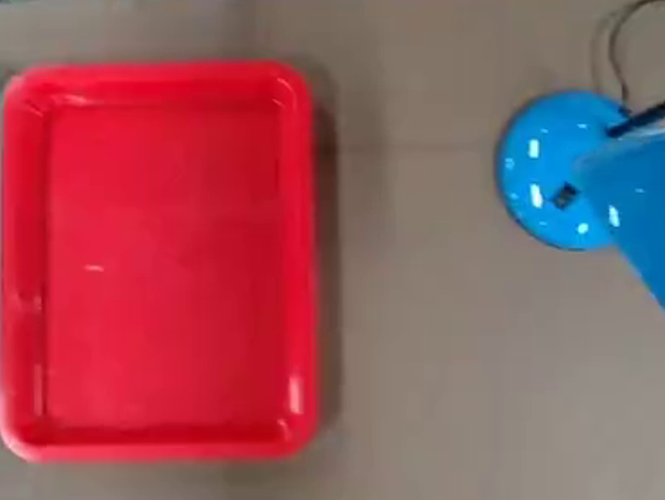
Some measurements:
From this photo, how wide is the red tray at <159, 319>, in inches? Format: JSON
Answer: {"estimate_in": 10.2}
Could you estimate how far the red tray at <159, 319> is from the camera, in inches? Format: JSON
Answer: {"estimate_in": 23.7}
